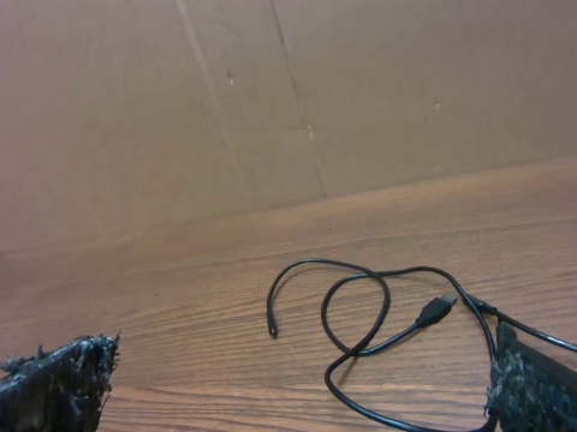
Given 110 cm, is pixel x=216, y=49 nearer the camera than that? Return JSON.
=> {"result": true}
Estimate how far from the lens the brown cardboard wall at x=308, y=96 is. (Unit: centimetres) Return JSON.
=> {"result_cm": 58.8}
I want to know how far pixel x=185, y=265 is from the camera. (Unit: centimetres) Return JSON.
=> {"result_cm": 58.8}
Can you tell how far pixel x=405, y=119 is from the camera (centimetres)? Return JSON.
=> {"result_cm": 56.4}
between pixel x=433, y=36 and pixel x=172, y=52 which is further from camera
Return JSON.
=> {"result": "pixel x=172, y=52"}
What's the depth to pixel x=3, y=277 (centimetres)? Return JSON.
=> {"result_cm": 79.7}
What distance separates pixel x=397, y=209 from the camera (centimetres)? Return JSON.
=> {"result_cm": 54.1}
